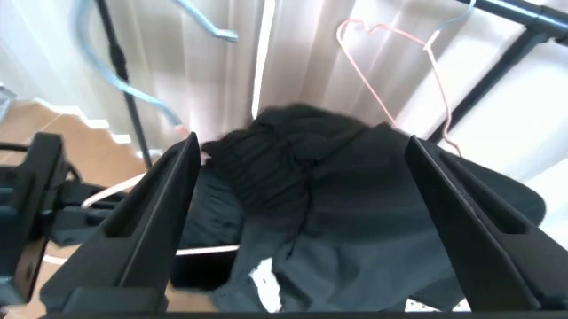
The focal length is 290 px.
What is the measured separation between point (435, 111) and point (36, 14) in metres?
1.02

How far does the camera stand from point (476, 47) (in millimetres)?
540

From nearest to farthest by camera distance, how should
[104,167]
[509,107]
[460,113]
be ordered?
[460,113]
[509,107]
[104,167]

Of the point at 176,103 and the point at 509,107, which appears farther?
the point at 176,103

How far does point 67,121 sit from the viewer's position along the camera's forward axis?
1439mm

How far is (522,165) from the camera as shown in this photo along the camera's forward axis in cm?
68.5

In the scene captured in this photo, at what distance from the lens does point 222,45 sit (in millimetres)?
583

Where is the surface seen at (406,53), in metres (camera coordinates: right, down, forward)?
(0.269, -0.230, 0.613)

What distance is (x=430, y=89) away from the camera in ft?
2.12

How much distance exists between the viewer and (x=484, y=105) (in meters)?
0.63

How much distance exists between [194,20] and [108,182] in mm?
1046

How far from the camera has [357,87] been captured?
734 mm

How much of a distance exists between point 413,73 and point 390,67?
5.1 centimetres

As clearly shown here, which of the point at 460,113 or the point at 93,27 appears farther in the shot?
the point at 93,27

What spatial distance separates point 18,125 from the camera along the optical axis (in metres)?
1.28

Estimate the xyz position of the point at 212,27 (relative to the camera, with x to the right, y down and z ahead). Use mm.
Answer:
(-134, -257, 550)

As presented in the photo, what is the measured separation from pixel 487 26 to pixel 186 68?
615 mm

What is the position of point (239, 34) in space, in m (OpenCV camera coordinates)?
(-0.083, -0.244, 0.552)

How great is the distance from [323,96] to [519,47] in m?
0.46

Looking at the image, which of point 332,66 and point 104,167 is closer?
point 332,66

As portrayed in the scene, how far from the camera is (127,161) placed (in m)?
1.39

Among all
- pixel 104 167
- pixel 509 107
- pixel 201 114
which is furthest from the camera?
pixel 104 167

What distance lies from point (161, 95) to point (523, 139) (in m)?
0.89
